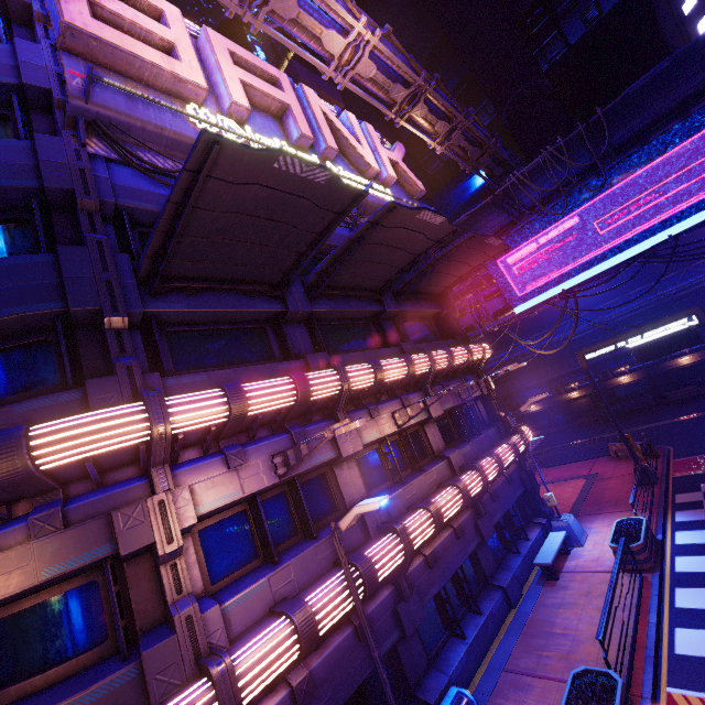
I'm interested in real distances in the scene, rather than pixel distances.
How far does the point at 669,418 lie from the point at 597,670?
28294 millimetres

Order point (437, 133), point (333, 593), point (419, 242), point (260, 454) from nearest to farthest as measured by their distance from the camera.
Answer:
point (333, 593) → point (260, 454) → point (419, 242) → point (437, 133)

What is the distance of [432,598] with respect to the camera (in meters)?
10.1

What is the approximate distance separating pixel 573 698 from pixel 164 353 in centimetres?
1163

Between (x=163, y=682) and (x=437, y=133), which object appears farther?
(x=437, y=133)

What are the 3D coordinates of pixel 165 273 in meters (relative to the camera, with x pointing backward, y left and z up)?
(-8.41, 4.46, 1.88)

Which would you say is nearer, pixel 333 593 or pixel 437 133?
pixel 333 593

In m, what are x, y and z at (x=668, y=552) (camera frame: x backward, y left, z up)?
(-12.31, -11.02, -6.98)

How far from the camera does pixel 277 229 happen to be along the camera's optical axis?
862cm

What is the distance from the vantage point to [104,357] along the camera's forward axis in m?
7.41

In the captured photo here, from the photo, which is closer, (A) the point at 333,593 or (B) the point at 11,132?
(A) the point at 333,593

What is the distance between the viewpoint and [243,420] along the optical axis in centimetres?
795

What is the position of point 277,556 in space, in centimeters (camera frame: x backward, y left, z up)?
(-820, 176, -476)

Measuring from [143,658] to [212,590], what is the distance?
1.65 m

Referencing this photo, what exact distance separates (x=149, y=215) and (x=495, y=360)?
142 feet

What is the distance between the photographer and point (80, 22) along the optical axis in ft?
26.6

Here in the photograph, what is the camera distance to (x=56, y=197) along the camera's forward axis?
25.8ft

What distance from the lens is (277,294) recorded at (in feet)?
35.3

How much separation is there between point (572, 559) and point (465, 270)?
41.8 feet

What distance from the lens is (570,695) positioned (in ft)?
24.0

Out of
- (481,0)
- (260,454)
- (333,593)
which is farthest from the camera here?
(481,0)

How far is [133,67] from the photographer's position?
9062 millimetres

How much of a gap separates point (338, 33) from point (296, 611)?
71.5ft
